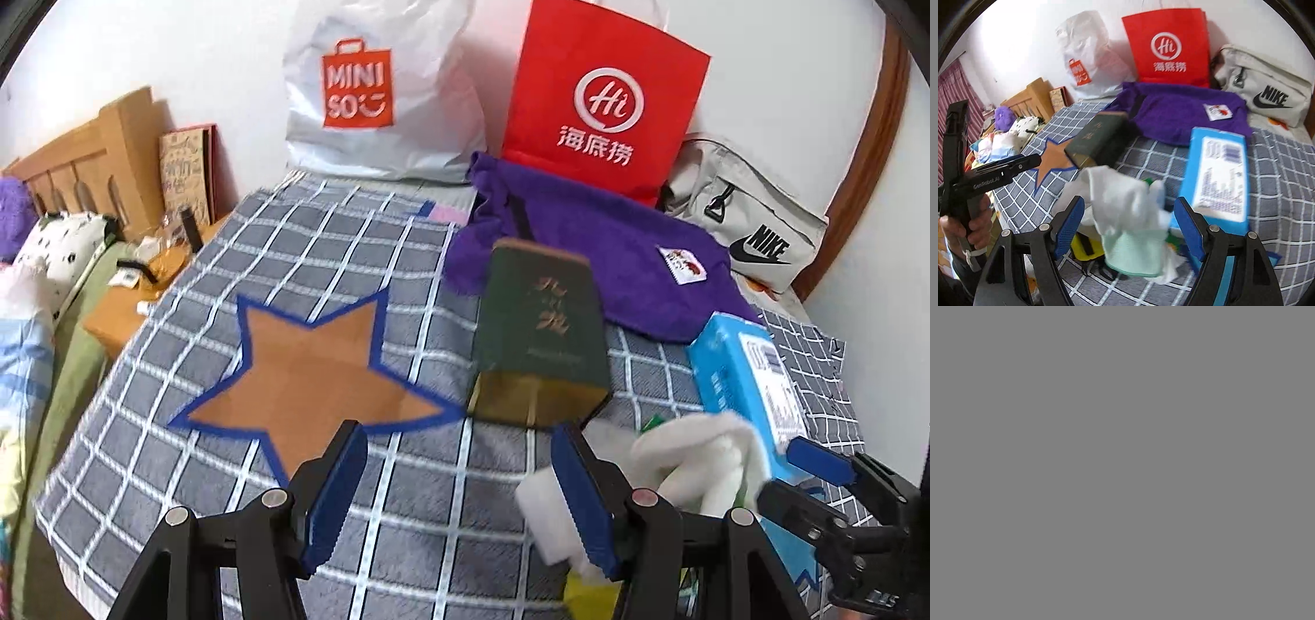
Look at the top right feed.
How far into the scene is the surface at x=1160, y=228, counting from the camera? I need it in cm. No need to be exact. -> 14 centimetres
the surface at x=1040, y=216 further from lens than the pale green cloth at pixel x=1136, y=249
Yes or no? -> yes
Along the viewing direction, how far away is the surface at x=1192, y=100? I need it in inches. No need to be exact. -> 14 inches
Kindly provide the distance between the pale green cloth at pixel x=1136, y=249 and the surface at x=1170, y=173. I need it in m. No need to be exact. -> 0.14 metres
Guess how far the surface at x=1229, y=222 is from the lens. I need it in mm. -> 112 millimetres
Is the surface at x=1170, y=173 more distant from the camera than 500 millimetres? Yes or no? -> no
